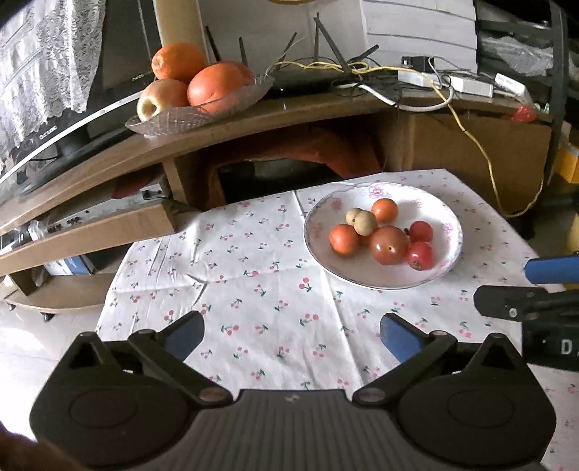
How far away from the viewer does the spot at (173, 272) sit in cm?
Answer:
32.8
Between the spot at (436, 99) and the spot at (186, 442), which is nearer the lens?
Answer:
spot at (186, 442)
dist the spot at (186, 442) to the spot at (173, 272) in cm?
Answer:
31.6
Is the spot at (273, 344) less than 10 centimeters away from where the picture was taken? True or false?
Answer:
False
